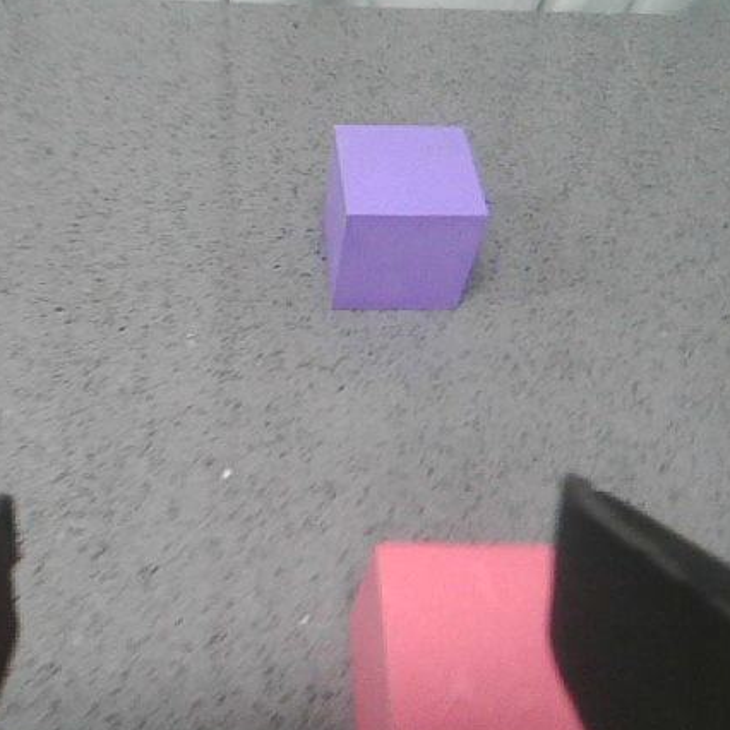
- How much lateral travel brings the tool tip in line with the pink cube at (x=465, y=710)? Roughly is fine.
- 5 cm right.
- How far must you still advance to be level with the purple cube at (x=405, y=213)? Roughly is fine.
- 25 cm.
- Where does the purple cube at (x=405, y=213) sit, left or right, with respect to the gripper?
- Right.
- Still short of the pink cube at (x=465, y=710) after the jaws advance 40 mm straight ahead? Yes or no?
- Yes.
